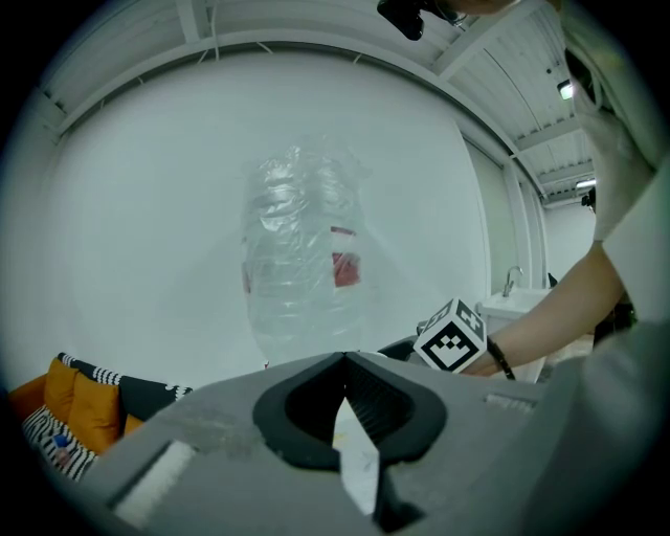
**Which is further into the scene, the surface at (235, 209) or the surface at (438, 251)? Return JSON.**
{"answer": "surface at (438, 251)"}

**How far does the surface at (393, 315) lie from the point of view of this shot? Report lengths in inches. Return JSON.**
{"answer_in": 27}

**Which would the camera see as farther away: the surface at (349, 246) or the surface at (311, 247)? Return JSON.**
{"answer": "surface at (349, 246)"}

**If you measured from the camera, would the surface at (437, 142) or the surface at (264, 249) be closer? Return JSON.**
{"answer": "surface at (264, 249)"}

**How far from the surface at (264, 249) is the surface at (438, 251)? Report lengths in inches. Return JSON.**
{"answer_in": 35}

